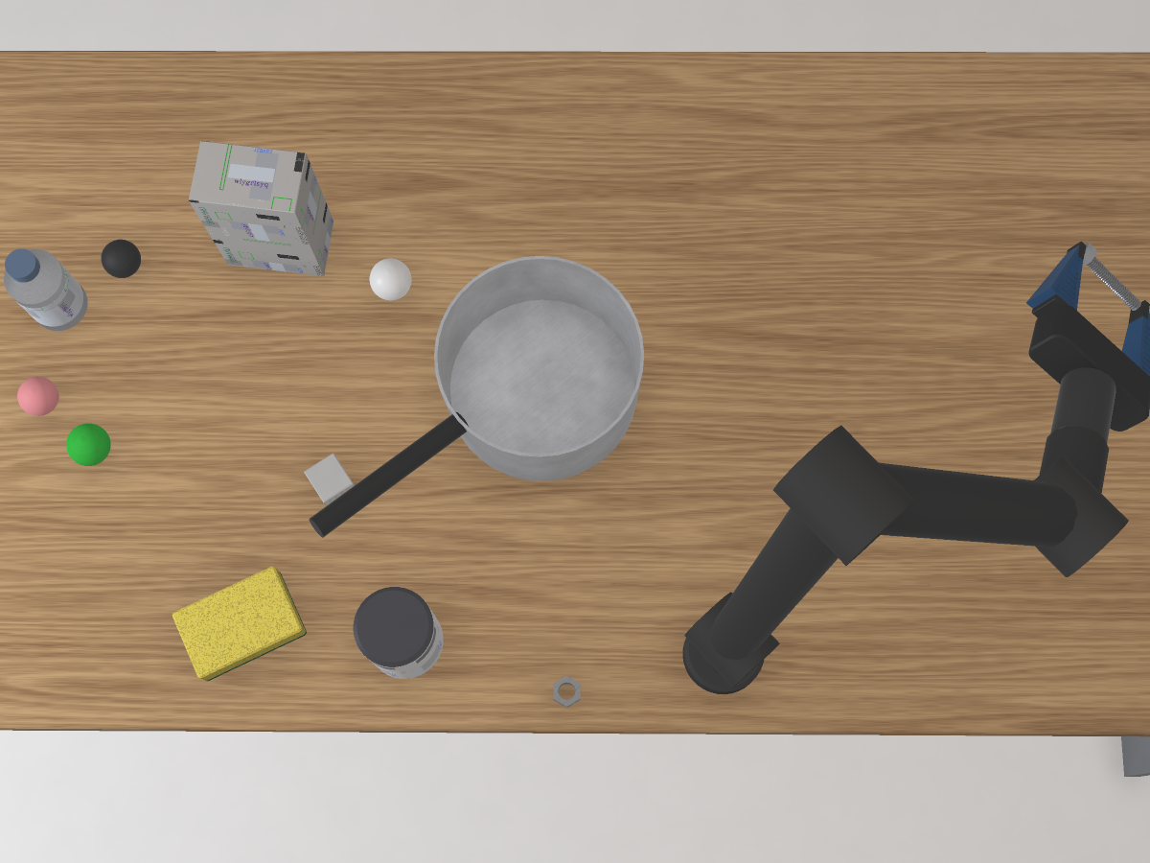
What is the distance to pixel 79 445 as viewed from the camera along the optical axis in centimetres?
160.3

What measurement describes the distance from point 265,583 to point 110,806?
29.99 inches

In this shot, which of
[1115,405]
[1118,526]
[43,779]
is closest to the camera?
[1118,526]

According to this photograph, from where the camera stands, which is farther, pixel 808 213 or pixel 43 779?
pixel 43 779

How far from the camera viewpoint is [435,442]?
152.0 centimetres

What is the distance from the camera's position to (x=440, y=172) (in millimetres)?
1718

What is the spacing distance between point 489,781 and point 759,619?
0.993 m

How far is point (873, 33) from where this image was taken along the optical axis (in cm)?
244.7

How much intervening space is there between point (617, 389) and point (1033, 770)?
0.916 m

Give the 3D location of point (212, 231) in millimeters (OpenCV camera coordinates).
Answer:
(-357, -197, 1600)

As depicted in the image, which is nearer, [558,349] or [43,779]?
[558,349]

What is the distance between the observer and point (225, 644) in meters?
1.562

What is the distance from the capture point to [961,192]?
1.707m

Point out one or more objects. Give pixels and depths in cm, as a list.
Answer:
- sponge [239, 623]: 156.7 cm
- ball [37, 396]: 162.0 cm

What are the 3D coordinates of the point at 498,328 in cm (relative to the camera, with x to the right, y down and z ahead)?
(-7.8, -10.6, 166.9)

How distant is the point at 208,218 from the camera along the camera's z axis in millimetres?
1565

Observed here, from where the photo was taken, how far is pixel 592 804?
216.5 cm

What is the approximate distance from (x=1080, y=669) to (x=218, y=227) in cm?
94.4
